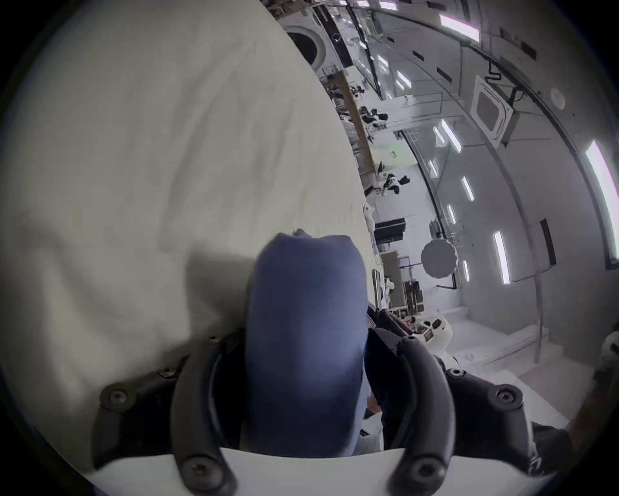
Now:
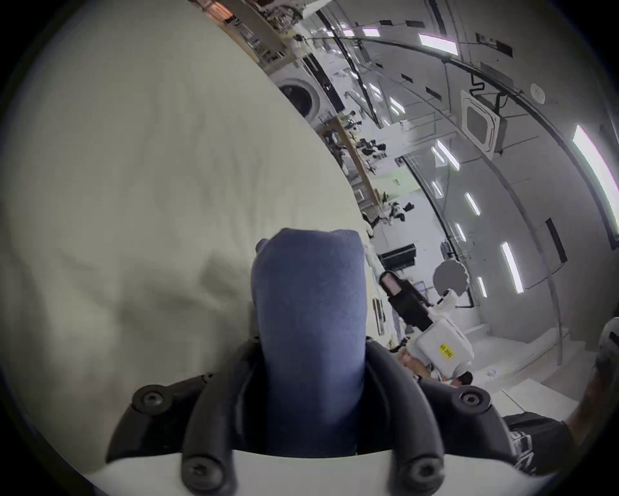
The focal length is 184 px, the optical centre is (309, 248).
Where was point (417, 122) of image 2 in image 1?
[422, 99]
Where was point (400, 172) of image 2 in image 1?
[398, 146]
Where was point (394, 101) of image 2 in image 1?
[401, 75]
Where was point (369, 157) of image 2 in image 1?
[369, 125]
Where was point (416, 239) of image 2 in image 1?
[406, 214]
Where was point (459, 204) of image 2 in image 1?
[453, 187]
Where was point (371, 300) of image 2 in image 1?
[371, 273]
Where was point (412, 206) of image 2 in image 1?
[408, 180]
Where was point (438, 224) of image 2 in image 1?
[430, 202]
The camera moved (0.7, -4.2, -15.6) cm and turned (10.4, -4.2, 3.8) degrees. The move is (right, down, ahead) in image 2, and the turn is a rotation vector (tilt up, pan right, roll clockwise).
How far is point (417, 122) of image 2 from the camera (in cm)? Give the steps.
Match in image 1: (422, 99)
Lens distortion: too large to triangulate
Depth ≈ 512.1 cm
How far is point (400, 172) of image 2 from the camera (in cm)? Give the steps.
Match in image 1: (398, 146)
Lens distortion: too large to triangulate
Depth ≈ 510.2 cm
